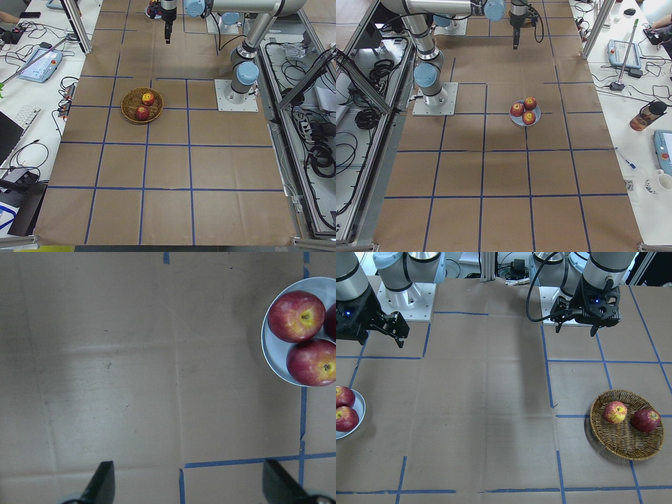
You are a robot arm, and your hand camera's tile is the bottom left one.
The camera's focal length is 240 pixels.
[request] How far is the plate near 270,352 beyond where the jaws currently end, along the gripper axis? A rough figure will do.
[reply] 27 cm
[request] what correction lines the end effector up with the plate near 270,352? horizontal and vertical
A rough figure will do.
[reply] right 16 cm, up 8 cm
